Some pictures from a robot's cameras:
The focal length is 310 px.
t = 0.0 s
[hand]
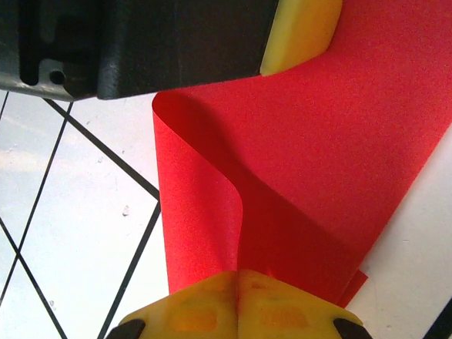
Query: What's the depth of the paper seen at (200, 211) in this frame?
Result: around 11.4 centimetres
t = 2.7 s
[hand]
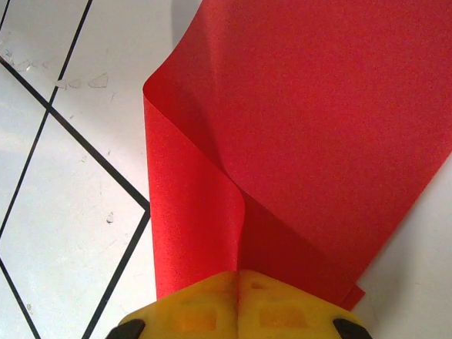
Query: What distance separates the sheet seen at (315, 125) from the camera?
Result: around 8.8 centimetres
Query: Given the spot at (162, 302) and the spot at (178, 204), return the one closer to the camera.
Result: the spot at (162, 302)
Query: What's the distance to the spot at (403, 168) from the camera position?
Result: around 7.5 centimetres
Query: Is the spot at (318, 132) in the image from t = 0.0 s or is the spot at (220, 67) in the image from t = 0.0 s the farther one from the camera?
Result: the spot at (318, 132) in the image from t = 0.0 s
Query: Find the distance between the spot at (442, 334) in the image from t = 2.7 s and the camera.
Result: around 6.7 centimetres
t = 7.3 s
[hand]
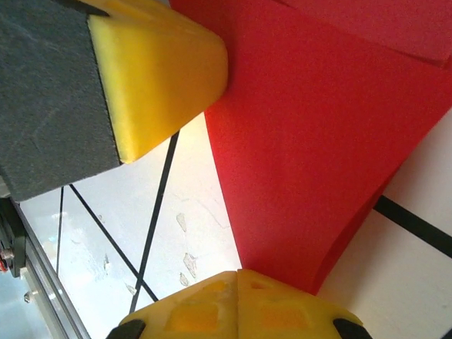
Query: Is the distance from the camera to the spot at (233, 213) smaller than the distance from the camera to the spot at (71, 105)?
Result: nope
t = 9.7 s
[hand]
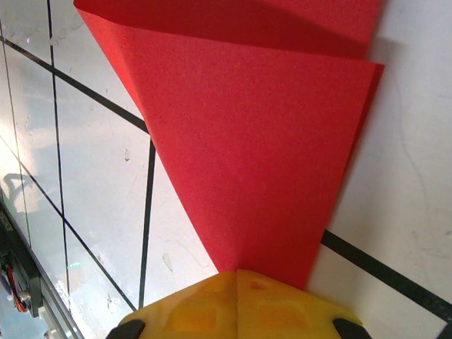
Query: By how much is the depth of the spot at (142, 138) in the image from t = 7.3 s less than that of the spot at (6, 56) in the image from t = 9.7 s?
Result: 15.3 centimetres
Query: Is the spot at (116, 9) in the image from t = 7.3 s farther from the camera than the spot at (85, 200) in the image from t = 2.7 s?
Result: nope
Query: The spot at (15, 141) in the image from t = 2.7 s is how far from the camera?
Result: around 19.1 centimetres
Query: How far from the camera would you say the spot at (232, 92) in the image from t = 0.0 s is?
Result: around 11.4 centimetres
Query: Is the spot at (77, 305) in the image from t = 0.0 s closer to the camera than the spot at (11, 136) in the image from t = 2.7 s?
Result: yep
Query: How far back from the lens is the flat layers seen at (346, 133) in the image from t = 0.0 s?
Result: around 8.8 centimetres
